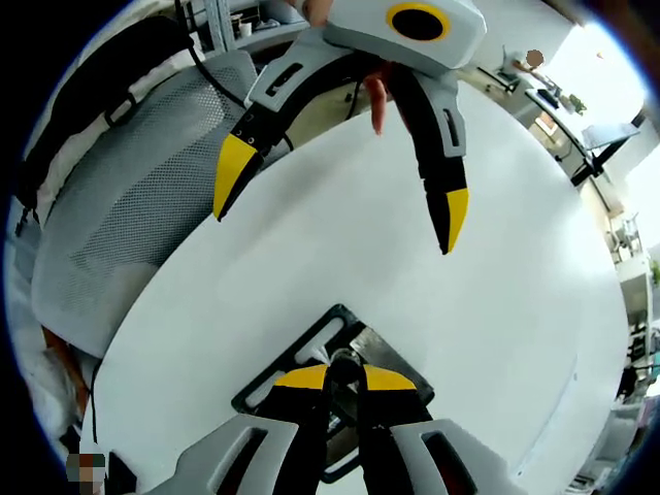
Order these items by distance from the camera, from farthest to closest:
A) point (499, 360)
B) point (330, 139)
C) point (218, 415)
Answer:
point (330, 139), point (499, 360), point (218, 415)

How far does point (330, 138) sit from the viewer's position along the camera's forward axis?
0.256 metres

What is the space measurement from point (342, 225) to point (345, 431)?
194mm

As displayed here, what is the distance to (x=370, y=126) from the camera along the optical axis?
0.883ft

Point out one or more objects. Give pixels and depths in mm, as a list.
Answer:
- dark rubber stopper (344, 363): 120 mm

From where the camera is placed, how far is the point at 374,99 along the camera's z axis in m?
0.151

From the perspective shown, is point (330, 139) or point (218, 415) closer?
point (218, 415)

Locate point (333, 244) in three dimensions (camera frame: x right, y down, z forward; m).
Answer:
(-0.006, -0.016, 0.215)

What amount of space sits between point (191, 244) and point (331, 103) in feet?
5.159

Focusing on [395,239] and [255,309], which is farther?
[395,239]

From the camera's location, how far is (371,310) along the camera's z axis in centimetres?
19.8

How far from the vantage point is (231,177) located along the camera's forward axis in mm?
104

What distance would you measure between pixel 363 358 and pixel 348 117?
59.87 inches

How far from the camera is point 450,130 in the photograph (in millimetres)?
110

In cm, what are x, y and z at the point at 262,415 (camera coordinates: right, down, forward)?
(-2.6, 5.2, 5.8)

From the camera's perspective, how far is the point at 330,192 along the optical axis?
23.2 centimetres

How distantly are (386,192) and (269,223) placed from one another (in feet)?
0.436

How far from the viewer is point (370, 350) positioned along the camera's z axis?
0.149 meters
